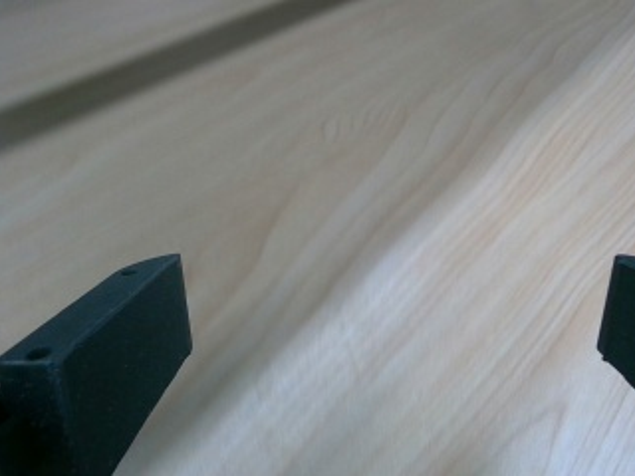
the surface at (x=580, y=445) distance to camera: 12.8 cm
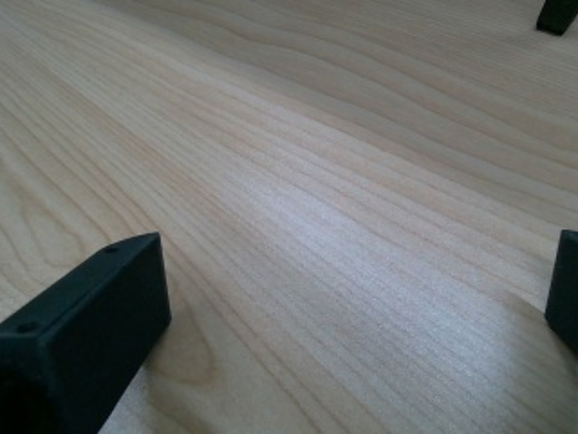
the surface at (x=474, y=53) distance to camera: 22.3 cm
